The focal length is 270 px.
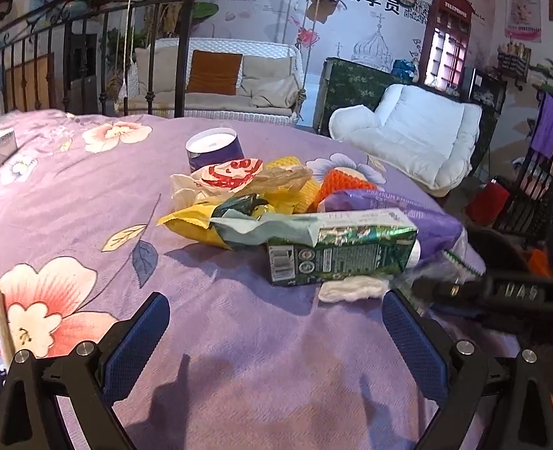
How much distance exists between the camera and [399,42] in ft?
6.456

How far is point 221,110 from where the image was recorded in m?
1.301

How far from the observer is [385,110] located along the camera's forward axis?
1.688 meters

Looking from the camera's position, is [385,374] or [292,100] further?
[292,100]

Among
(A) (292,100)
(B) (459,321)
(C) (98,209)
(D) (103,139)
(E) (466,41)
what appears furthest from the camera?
(E) (466,41)

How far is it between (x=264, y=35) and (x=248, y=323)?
2.617m

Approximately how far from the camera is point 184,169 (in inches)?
14.10

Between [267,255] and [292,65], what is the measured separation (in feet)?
5.435

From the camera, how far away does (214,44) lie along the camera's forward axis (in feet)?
5.013

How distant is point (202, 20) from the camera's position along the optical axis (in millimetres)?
1914

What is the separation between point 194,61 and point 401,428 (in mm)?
2032

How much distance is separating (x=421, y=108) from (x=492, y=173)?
132.0 centimetres

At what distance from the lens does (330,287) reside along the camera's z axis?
0.632ft

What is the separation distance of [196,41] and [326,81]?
115.1cm

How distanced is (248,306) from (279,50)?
73.23 inches

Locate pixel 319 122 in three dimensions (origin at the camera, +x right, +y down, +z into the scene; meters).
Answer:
(0.383, -0.907, 2.227)

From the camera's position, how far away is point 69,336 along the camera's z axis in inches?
5.16

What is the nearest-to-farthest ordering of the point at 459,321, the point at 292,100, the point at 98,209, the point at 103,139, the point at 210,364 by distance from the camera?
the point at 210,364
the point at 459,321
the point at 98,209
the point at 103,139
the point at 292,100

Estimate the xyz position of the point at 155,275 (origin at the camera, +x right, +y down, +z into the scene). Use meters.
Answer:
(-0.099, 0.042, 0.200)

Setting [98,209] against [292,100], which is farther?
[292,100]

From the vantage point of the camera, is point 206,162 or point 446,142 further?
point 446,142

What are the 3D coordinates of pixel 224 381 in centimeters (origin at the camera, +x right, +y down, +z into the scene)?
(-3.1, 9.3, 13.6)

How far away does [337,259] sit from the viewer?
7.76 inches
